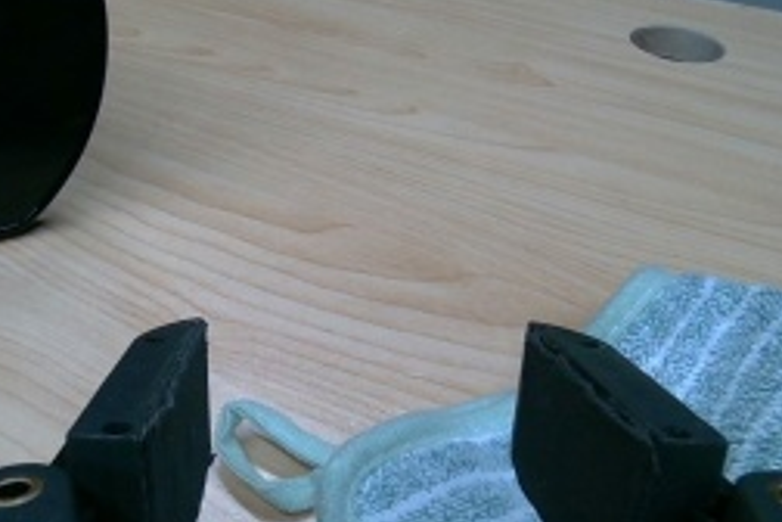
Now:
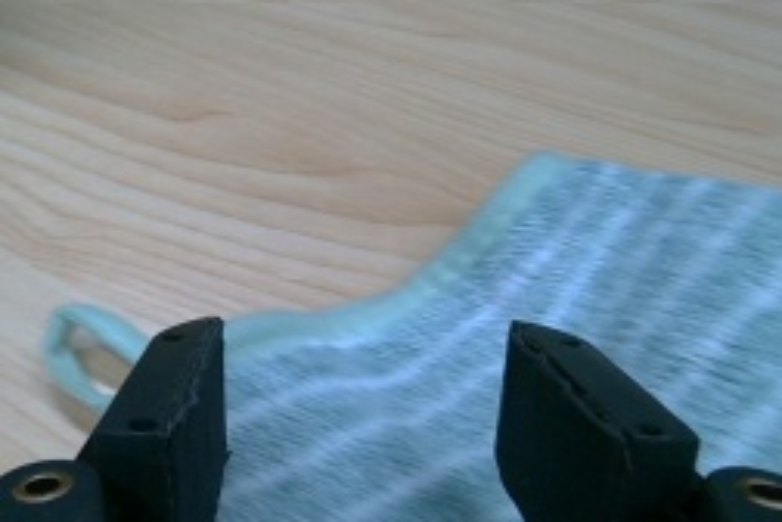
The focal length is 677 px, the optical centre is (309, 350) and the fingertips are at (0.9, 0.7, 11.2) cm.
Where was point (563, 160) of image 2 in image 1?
[665, 273]
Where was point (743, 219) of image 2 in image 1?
out of view
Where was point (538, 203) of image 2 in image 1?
[647, 315]
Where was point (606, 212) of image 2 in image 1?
[709, 321]
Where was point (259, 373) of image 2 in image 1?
[417, 466]
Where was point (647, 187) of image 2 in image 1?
[746, 299]
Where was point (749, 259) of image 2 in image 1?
out of view
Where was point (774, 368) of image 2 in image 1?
out of view
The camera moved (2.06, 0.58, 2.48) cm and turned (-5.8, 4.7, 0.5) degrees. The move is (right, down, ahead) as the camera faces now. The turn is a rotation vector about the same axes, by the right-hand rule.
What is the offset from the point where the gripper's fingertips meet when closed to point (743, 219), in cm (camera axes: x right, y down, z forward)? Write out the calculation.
Same point in image 1: out of view, so can't triangulate
Depth ≈ 13.8 cm
Right of the camera = (x − centre x) × depth / focal length = (743 − 309) × 13.8 / 677 = 8.8 cm
Down from the camera = (y − centre y) × depth / focal length = (219 − 350) × 13.8 / 677 = -2.7 cm
From the fingertips = (right, down, depth) − fingertips = (8.8, -2.7, 13.8) − (0.9, 0.7, 11.2) = (7.9, -3.4, 2.6) cm
Is that point where the fingertips would close? no
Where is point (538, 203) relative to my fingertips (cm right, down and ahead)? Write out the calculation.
Same point in image 1: (647, 315)
Lens distortion: small
With the camera's turn undone = (647, 315) rotated by (5.8, -4.7, -0.5) degrees = (583, 246)
Shift in x = 583 − 538 = 45 px
Pixels from centre = 583 − 309 = 274 px
Depth = (focal length × move right − pixels from centre × move ahead) / shift = (677 × 2.06 − 274 × 2.48) / 45 = (1394.62 − 679.52) / 45 = 715.1 / 45 = 15.9 cm
Right of the camera = (x − centre x) × depth / focal length = (538 − 309) × 15.9 / 677 = 5.4 cm
Down from the camera = (y − centre y) × depth / focal length = (203 − 350) × 15.9 / 677 = -3.5 cm
From the fingertips = (right, down, depth) − fingertips = (5.4, -3.5, 15.9) − (0.9, 0.7, 11.2) = (4.5, -4.2, 4.7) cm
Is that point where the fingertips would close? no
